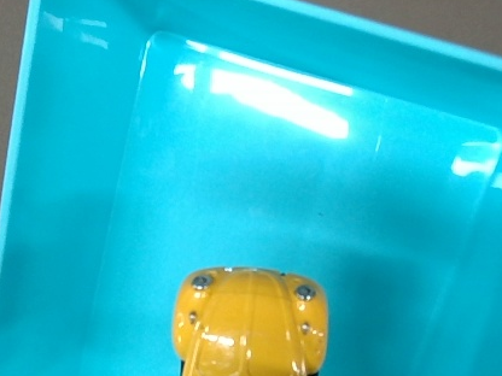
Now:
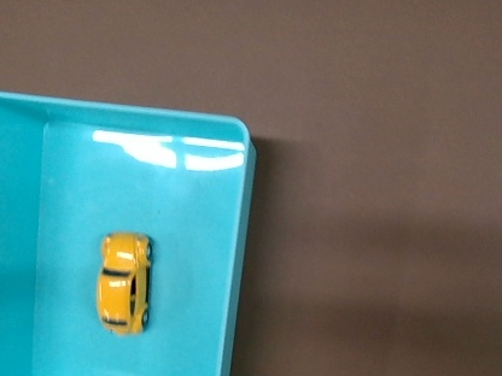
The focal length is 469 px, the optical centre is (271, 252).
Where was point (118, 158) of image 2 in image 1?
[267, 114]
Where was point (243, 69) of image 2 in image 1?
out of view
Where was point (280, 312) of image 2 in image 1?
out of view
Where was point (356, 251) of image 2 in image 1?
out of view
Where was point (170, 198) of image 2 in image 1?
[341, 194]
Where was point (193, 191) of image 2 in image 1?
[382, 189]
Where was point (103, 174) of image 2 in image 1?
[234, 135]
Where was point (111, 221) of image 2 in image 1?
[234, 214]
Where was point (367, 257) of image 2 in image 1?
out of view
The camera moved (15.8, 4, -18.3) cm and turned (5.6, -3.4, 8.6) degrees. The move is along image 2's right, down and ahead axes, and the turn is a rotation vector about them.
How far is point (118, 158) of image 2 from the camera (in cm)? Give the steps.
In image 1: (267, 114)
Lens distortion: small
With the camera's turn undone = (267, 114) rotated by (-5.6, 3.4, -8.6) degrees = (278, 162)
Shift in x = 278 - 118 = 160 px
Pixels from centre = 278 - 271 = 7 px
Depth = (focal length * move right - pixels from centre * move ahead) / shift = (469 * 15.8 - 7 * (-18.3)) / 160 = (7410.2 - (-128.1)) / 160 = 7538.3 / 160 = 47.1 cm
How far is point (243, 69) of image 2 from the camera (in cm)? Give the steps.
In image 1: out of view, so can't triangulate
Estimated depth: about 44.5 cm
